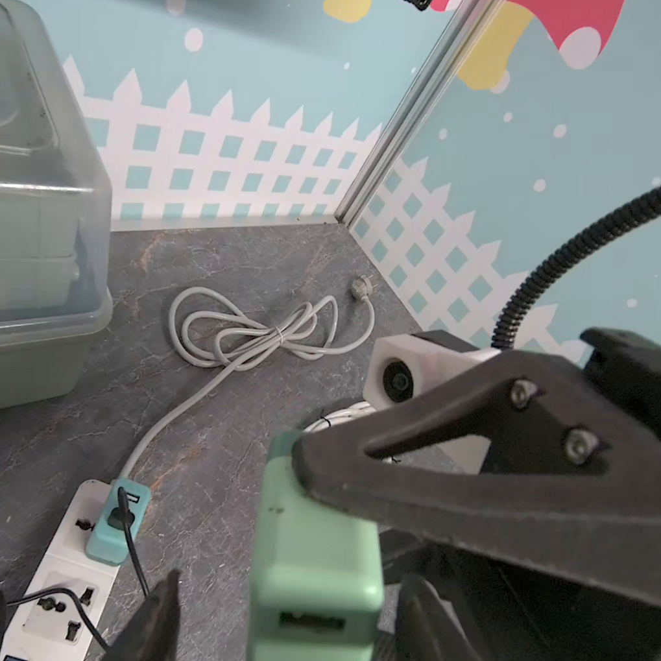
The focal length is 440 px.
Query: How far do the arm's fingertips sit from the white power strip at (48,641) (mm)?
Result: 247
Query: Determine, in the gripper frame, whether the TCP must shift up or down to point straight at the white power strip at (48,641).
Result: down
